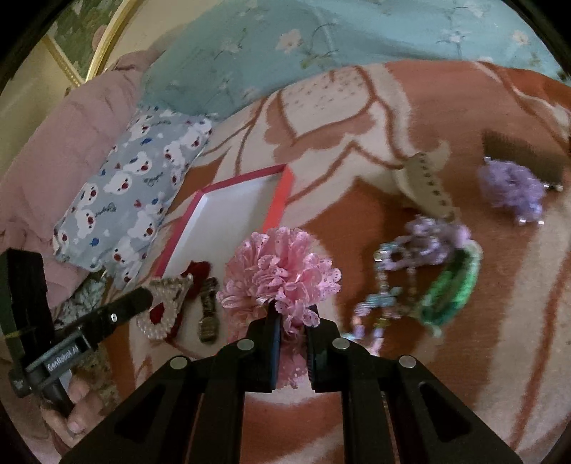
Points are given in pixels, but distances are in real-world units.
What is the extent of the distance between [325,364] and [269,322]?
0.104 ft

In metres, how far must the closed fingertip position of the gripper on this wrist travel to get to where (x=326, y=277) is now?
0.032

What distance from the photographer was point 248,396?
6.88 inches

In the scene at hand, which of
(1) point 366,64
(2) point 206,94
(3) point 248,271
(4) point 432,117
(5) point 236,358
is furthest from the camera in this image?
(2) point 206,94

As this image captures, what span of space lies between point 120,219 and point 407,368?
0.532 m

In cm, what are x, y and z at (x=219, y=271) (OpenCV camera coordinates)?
(-9.7, 3.5, 28.6)

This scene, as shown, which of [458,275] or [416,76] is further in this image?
[416,76]

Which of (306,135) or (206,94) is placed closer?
(306,135)

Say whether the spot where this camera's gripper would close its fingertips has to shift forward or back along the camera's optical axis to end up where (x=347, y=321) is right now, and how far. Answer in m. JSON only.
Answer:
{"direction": "forward", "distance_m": 0.057}

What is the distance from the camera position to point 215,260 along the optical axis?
11.88 inches

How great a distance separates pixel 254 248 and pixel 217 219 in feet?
0.826

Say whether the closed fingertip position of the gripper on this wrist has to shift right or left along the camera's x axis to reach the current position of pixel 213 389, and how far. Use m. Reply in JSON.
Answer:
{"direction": "left", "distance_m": 0.025}

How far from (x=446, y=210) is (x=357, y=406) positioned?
7.71 inches

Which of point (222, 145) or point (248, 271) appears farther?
point (222, 145)

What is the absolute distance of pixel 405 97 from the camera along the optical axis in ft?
0.929

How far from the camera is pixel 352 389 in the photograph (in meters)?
0.056

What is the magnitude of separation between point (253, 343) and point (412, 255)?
0.550 feet

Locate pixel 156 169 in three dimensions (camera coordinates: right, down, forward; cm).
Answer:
(-32.3, -18.1, 43.6)

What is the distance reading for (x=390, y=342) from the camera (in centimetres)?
15.8

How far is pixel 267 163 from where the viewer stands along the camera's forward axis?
0.372 metres

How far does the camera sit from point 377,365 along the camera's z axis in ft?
0.230

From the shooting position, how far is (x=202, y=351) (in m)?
0.229

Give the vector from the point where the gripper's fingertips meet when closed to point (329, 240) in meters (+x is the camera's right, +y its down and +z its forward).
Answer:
(0.041, -0.042, 0.110)

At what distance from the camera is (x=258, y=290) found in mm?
109

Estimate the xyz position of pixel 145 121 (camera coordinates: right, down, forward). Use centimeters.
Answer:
(-40.0, -33.9, 43.4)

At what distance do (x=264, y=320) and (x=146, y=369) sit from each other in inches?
11.70

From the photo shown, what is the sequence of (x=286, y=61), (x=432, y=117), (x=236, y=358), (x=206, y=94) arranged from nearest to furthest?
(x=236, y=358) < (x=432, y=117) < (x=286, y=61) < (x=206, y=94)
